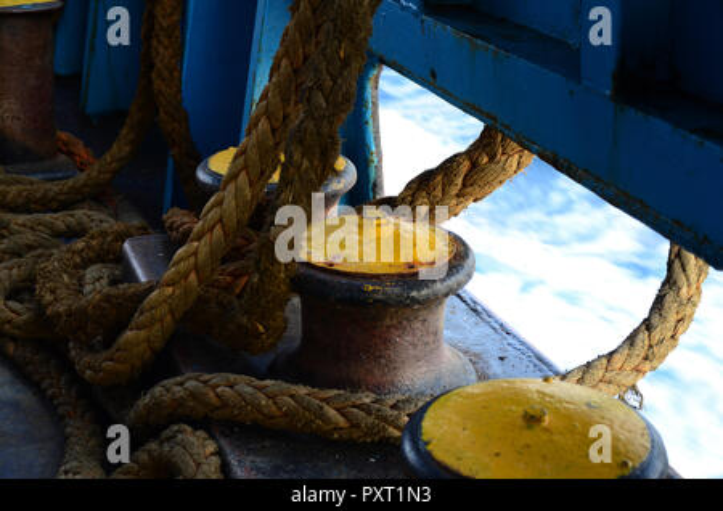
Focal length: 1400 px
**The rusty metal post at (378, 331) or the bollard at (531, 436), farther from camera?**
The rusty metal post sits farther back.

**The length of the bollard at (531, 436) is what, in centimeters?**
close to 35.1cm

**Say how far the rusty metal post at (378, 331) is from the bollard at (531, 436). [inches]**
Close to 20.0in.

